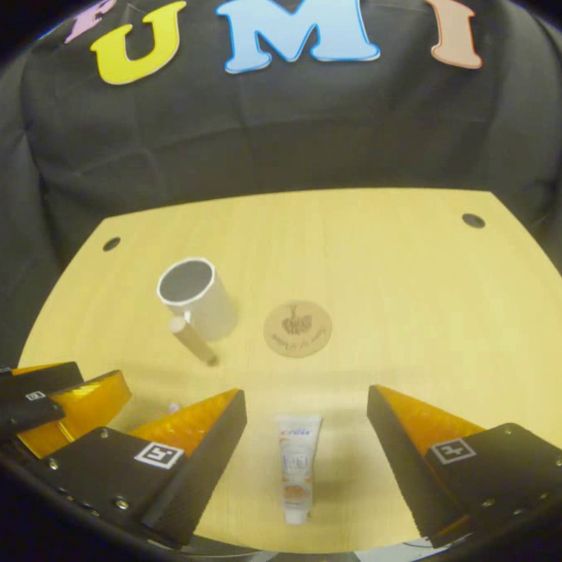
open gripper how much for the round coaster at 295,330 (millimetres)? To fit around the round coaster at 295,330, the fingers should spread 89 mm.
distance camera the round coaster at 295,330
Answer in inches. The round coaster at 295,330 lies at roughly 13.8 in from the camera.
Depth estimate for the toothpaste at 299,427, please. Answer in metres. From the viewpoint of this photo, the toothpaste at 299,427 is 0.255 m away.
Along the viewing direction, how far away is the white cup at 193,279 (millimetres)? The estimated depth of the white cup at 193,279 from the camera is 332 mm.
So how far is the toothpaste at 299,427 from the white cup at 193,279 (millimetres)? The actual distance between the toothpaste at 299,427 and the white cup at 193,279 is close to 240 mm.
